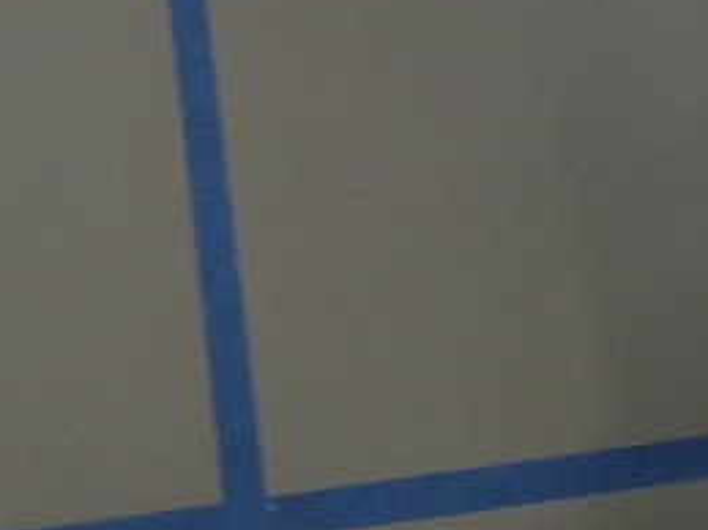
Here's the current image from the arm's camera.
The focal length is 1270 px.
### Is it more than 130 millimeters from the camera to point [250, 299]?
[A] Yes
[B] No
[A] Yes

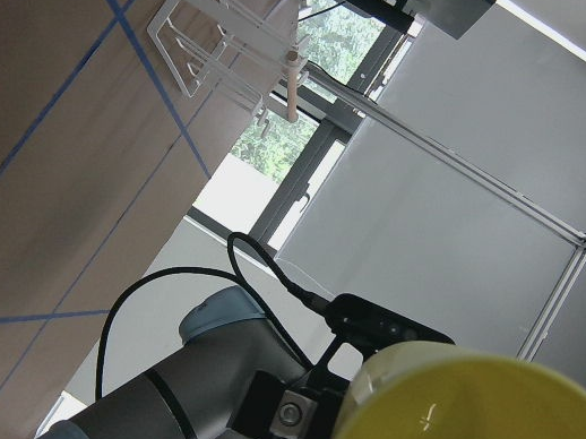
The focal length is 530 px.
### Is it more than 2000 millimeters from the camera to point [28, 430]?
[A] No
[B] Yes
[A] No

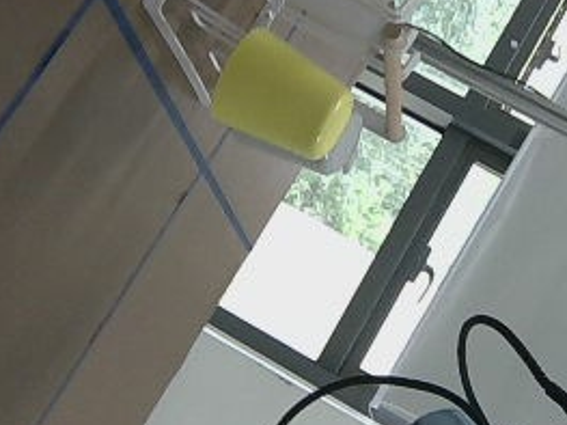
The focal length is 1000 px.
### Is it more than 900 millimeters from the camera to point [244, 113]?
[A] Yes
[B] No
[B] No

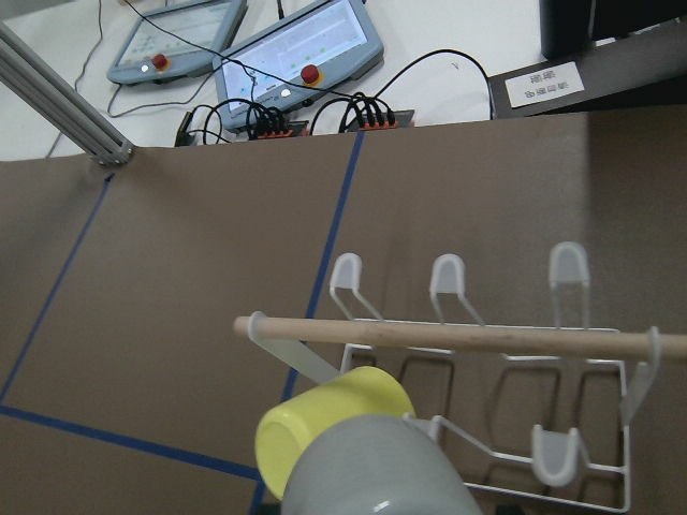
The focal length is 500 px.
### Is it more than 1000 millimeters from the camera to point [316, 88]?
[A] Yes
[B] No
[B] No

